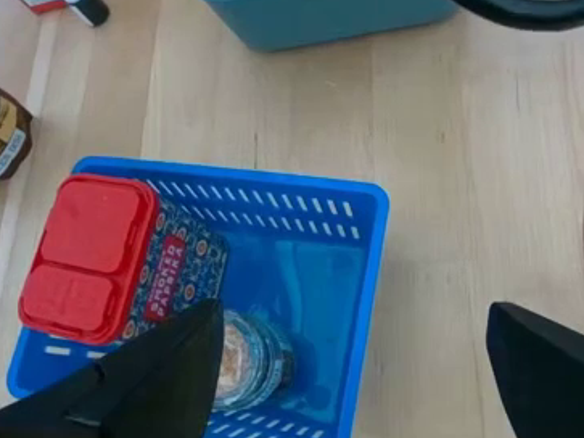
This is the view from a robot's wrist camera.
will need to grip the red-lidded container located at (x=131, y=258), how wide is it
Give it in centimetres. I'd put it at 8.6 centimetres.
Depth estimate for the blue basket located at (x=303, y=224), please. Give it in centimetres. About 25.3 centimetres.
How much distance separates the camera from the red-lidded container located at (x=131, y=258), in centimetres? Estimated at 20.2 centimetres.
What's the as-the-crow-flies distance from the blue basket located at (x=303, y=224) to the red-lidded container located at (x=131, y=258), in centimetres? About 8.5 centimetres, straight-line.
